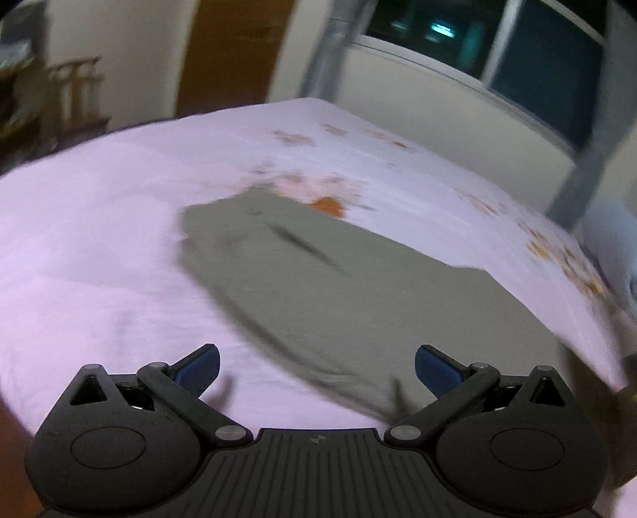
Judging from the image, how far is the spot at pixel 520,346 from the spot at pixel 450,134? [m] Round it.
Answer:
1.57 metres
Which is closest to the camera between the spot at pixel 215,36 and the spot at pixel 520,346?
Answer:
the spot at pixel 520,346
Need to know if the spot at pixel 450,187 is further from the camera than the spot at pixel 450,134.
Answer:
nope
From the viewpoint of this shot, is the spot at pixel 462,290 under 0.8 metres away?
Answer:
yep
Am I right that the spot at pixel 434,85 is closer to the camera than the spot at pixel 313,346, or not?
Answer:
nope
